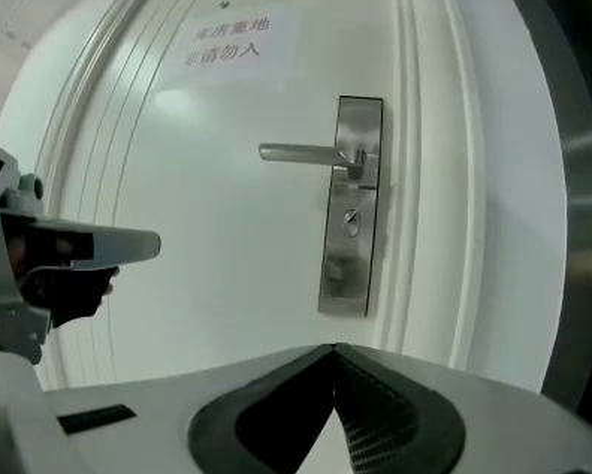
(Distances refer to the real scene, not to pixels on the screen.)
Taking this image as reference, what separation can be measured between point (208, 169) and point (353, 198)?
24.1 cm

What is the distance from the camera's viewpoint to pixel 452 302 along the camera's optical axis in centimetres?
22.4

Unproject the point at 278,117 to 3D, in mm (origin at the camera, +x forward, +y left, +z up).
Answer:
(341, 32, 192)

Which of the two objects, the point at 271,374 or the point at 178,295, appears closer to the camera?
the point at 271,374

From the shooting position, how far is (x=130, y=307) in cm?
38.6

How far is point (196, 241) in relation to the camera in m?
0.36

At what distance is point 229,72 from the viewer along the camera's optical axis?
368 millimetres

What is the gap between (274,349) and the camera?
0.32m

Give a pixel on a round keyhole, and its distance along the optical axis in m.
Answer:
(347,217), 0.298 m

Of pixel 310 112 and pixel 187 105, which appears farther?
pixel 187 105

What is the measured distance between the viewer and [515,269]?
0.22 meters

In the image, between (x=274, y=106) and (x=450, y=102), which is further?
(x=274, y=106)

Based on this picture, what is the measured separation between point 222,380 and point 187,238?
1.086 feet

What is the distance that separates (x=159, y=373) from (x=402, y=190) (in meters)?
0.52

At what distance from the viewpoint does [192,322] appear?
35.3cm

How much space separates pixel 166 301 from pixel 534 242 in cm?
58.7

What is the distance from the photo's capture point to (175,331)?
0.36 m

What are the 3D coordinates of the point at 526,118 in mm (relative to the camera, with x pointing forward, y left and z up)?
(215, -353, 189)
